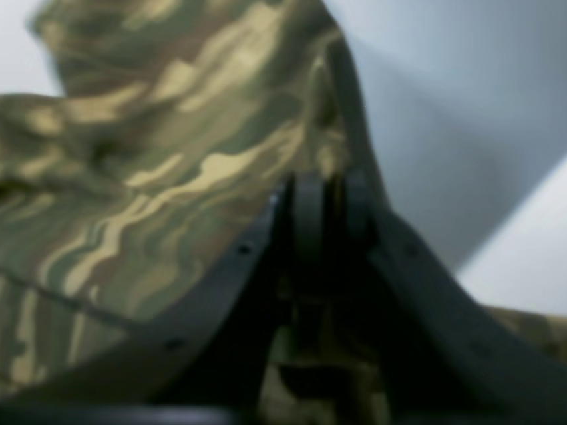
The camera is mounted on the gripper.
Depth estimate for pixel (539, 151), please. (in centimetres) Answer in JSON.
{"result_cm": 14}
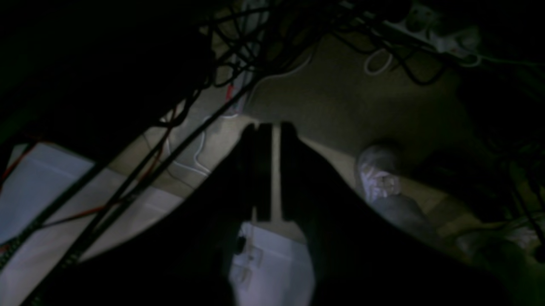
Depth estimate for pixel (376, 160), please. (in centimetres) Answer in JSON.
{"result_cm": 81}
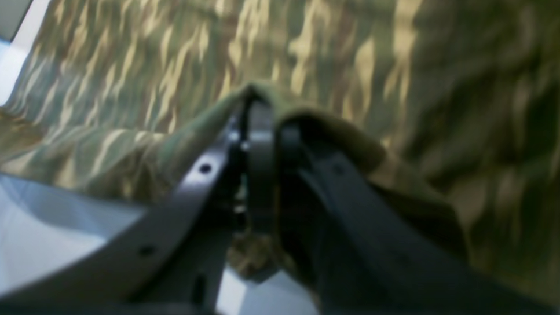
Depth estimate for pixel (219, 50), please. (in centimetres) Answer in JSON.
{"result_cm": 30}
